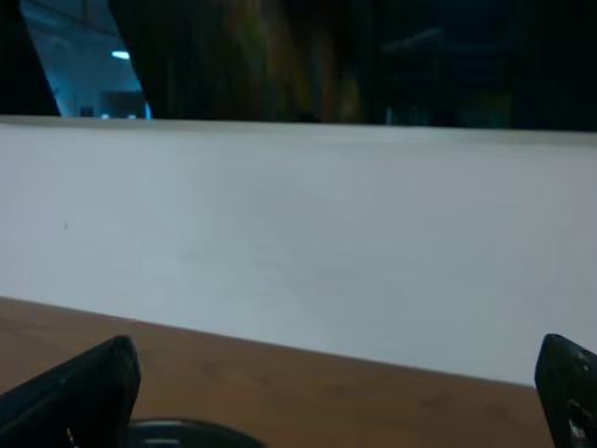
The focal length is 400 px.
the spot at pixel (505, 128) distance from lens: 57.5 centimetres
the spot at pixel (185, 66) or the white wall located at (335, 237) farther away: the spot at pixel (185, 66)
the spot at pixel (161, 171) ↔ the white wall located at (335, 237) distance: 32.7 centimetres
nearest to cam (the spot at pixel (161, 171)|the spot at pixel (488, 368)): the spot at pixel (488, 368)
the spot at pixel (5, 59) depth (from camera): 88.3 centimetres
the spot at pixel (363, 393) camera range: 55.3 centimetres
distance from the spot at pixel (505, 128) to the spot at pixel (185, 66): 55.5 centimetres
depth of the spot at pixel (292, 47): 67.1 centimetres
